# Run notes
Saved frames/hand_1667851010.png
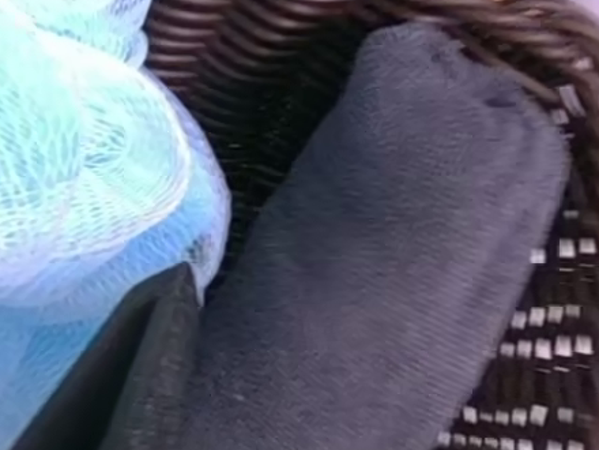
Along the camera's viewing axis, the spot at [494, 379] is 22 centimetres out.
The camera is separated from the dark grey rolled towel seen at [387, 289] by 19 centimetres.
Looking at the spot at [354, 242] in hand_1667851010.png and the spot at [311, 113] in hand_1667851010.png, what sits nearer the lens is the spot at [354, 242] in hand_1667851010.png.
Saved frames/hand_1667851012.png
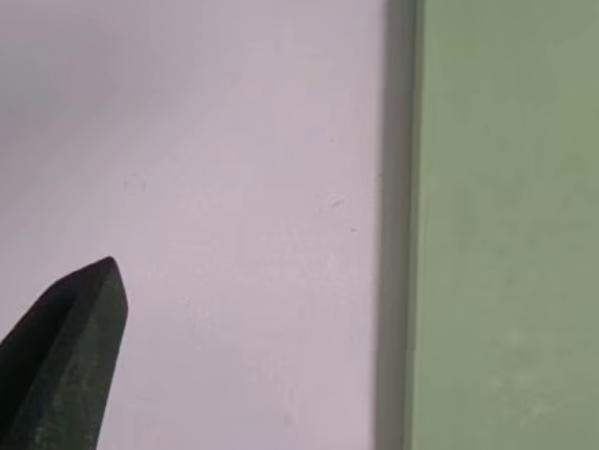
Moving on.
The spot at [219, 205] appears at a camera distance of 26 centimetres.
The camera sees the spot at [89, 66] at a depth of 26 centimetres.
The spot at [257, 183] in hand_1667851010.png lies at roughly 26 centimetres from the camera.
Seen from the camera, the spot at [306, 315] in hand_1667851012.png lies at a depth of 27 centimetres.
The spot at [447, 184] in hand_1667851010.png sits 20 centimetres from the camera.
